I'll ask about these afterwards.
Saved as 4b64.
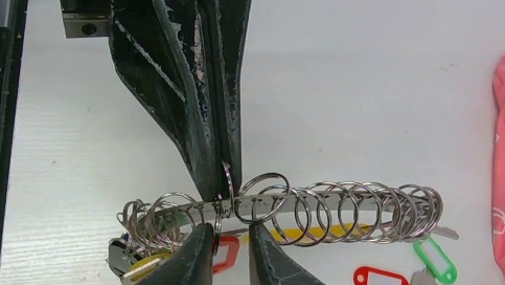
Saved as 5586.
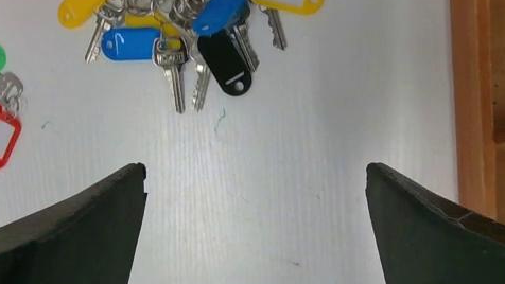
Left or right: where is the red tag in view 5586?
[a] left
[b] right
[a]
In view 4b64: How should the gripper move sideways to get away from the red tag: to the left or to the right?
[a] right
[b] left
[b]
